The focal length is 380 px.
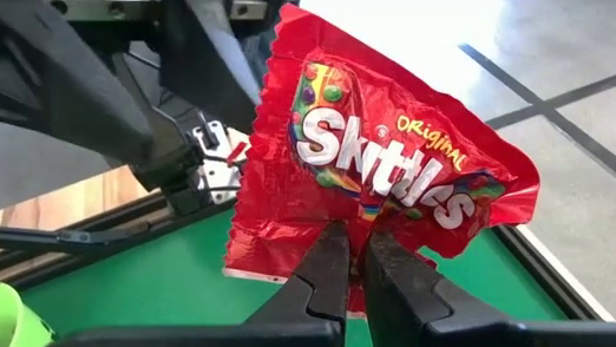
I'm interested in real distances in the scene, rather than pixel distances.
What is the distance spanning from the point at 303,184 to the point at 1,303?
0.486 metres

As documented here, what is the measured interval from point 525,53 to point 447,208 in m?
2.449

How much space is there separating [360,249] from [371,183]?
0.058 ft

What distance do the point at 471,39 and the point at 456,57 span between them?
225mm

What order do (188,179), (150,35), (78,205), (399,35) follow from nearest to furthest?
(150,35)
(188,179)
(78,205)
(399,35)

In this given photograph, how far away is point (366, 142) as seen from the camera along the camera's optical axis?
97mm

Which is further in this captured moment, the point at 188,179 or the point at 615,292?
the point at 615,292

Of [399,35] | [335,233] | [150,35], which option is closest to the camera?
[335,233]

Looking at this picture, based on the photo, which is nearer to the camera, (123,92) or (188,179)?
(123,92)

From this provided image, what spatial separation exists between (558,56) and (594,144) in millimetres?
708

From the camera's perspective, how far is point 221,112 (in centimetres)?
13.8

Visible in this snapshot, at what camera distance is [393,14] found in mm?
2643

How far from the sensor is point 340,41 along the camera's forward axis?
100mm

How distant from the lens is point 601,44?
81.89 inches

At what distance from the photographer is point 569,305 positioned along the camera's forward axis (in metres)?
0.403

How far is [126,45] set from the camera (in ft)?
0.566

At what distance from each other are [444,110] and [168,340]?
8.6 centimetres

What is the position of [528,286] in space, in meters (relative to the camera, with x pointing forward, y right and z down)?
(0.433, 0.259, 0.133)

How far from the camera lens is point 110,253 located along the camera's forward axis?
55.7cm

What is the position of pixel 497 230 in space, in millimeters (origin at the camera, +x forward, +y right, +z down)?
(481, 245, 74)

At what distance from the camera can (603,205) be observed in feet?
4.573

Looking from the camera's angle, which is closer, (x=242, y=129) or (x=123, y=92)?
(x=123, y=92)

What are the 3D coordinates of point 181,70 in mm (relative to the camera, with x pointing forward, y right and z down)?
(156, -50, -41)
